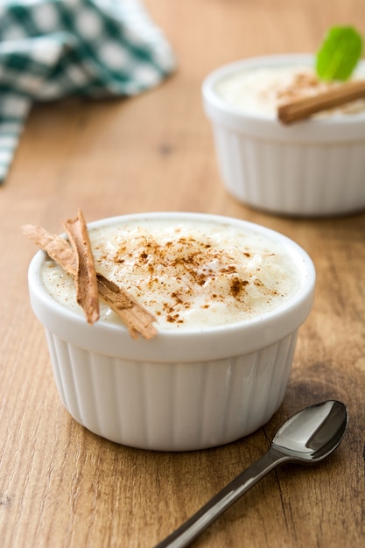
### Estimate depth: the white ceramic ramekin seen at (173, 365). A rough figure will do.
The depth is 37 centimeters.

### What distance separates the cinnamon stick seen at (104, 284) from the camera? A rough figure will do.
About 38 centimeters from the camera.

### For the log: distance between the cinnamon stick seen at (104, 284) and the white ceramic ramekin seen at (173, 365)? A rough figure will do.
approx 3 centimeters

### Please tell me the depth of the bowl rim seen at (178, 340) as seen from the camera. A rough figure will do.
That's 36 centimeters.

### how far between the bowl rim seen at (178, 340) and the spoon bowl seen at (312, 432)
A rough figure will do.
It's about 6 centimeters.

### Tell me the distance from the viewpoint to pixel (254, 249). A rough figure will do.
Close to 41 centimeters.

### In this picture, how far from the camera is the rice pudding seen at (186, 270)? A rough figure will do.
Around 39 centimeters.

